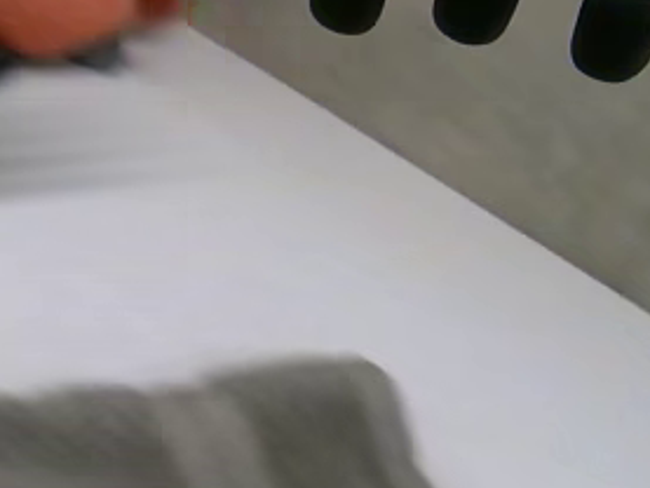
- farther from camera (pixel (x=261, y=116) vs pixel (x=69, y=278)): pixel (x=261, y=116)
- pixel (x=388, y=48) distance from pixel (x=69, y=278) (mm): 434
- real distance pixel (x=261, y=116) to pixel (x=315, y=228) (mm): 182
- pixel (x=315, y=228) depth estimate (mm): 580
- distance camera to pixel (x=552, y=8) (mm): 703
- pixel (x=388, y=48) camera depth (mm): 786
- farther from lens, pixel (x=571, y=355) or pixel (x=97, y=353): pixel (x=571, y=355)
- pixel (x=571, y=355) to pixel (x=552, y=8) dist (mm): 268
